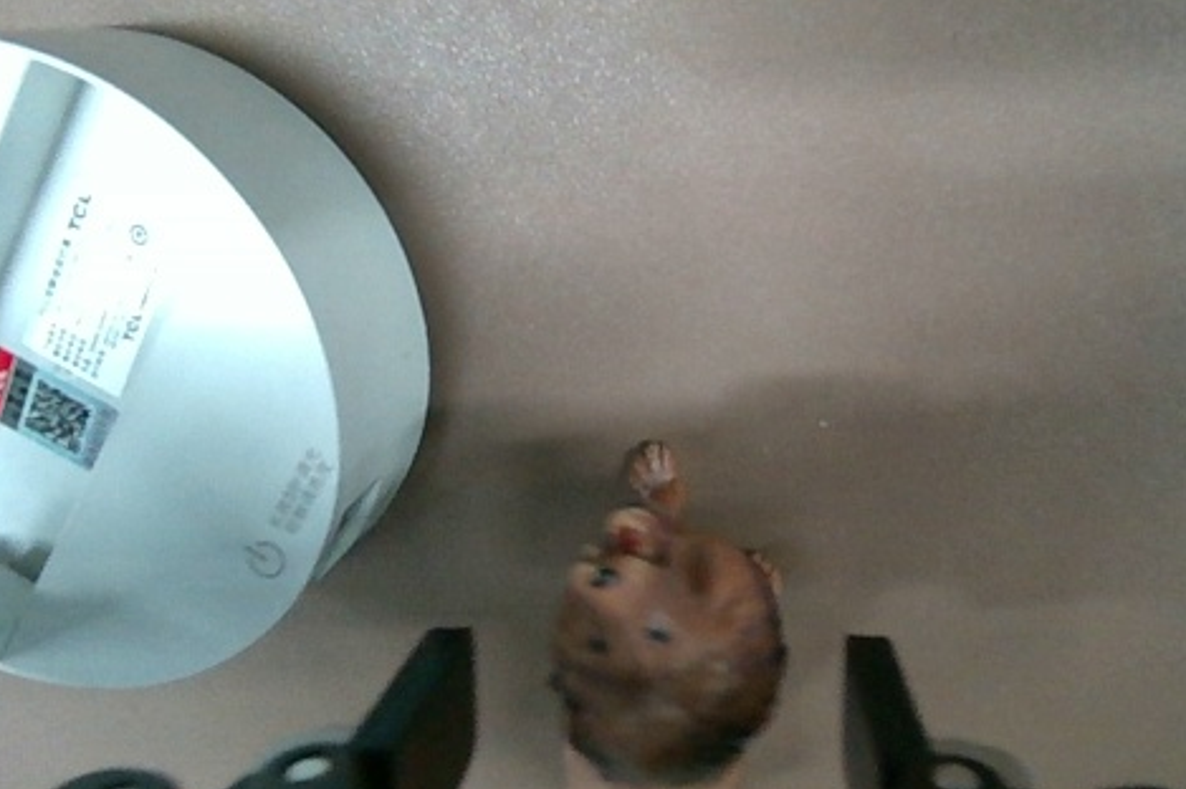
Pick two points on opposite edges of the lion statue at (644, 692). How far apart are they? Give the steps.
Physical span ≈ 3.0 cm
Opposite edges: (550, 669), (766, 723)
Span in pixels = √((766 − 550)² + (723 − 669)²) = 223 px
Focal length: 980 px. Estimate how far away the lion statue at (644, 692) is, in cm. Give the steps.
Distance from the camera = focal length × physical span / span in pixels = 980 × 3.0 / 223 = 13.2 cm
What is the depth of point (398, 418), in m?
0.177
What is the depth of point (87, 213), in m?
0.159
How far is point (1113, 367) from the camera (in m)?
0.172
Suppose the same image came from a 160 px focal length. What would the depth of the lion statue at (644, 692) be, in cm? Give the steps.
Distance from the camera = focal length × physical span / span in pixels = 160 × 3.0 / 223 = 2.2 cm
